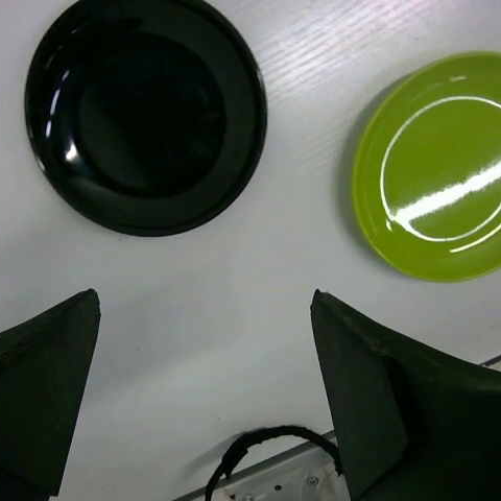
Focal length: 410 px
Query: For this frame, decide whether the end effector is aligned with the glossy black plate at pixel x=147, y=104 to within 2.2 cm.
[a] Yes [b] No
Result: [b]
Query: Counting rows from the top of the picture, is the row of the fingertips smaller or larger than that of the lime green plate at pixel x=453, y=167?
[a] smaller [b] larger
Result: [b]
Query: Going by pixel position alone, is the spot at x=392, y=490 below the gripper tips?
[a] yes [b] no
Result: [a]
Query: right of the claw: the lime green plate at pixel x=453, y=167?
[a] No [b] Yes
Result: [b]
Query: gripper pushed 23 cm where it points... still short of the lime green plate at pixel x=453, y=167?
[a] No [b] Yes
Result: [a]
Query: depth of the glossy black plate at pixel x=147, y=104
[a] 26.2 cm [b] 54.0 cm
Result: [a]
